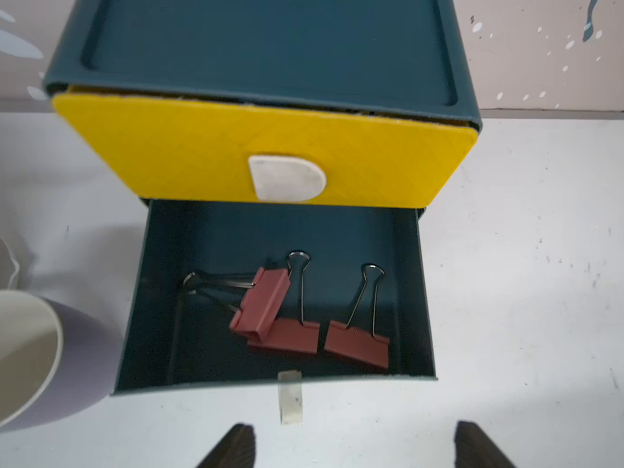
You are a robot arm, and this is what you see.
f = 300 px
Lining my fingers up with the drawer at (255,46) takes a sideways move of 4.6 centimetres left.
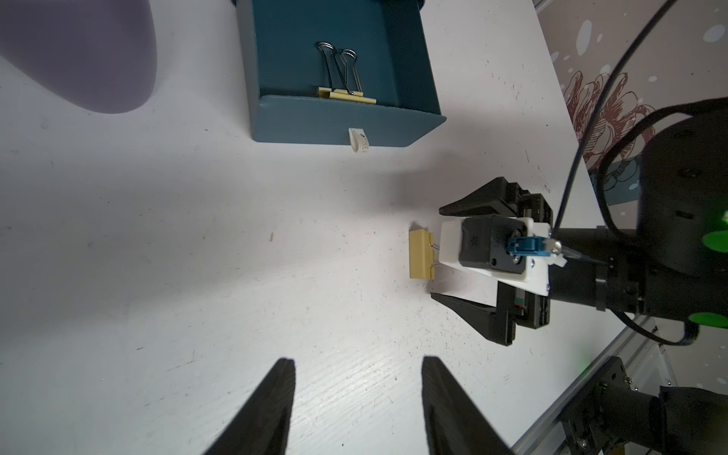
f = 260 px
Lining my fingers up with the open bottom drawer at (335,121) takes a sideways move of 2.1 centimetres left.
